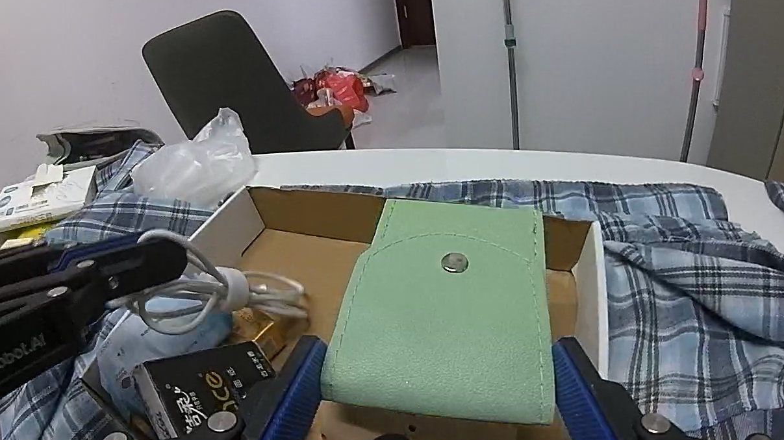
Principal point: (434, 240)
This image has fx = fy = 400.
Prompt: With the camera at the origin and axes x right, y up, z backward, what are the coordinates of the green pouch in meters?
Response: [-0.002, -0.031, -0.120]

